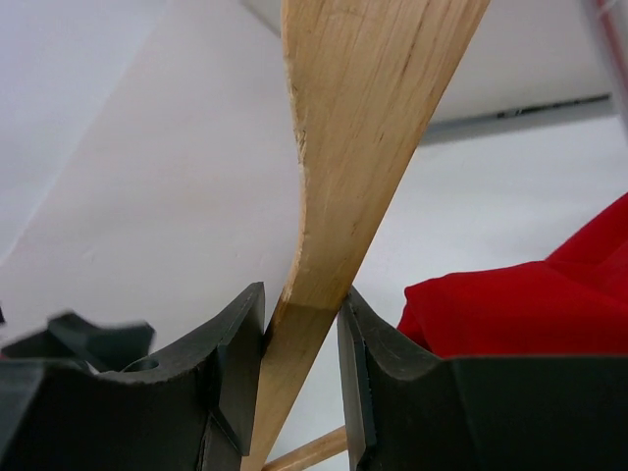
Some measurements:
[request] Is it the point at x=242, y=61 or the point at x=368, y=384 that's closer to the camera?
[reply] The nearer one is the point at x=368, y=384.
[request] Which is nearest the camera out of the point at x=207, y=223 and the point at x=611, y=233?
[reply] The point at x=611, y=233 is the nearer one.
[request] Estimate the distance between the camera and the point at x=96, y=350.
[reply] Depth: 0.307 m.
